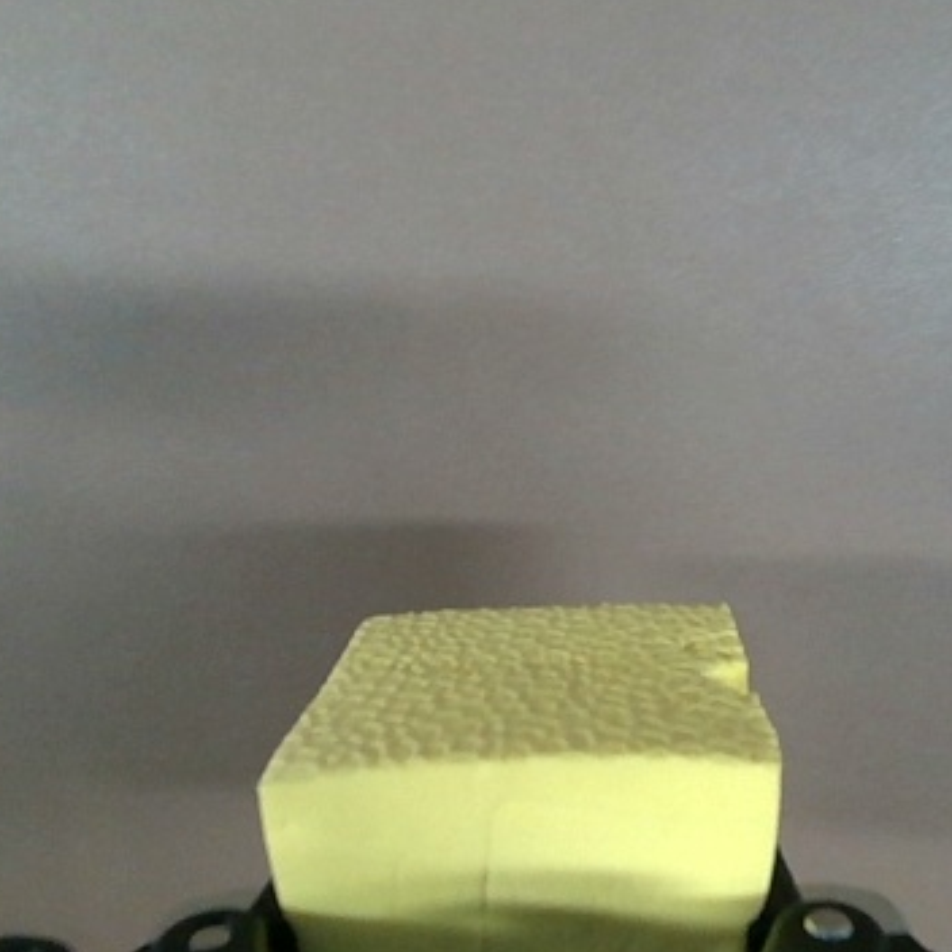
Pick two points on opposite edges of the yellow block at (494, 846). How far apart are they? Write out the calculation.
Real span ~ 5.6 cm
Edge pixels: (269, 846), (774, 846)
Apparent span = 774 - 269 = 505 px
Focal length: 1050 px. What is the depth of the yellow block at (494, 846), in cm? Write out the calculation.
Depth = focal length * real span / apparent span = 1050 * 5.6 / 505 = 11.6 cm
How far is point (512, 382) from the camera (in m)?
0.253
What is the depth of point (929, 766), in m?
0.269
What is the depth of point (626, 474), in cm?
25.7
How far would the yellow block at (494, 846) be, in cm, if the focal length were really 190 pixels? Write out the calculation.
Depth = focal length * real span / apparent span = 190 * 5.6 / 505 = 2.1 cm
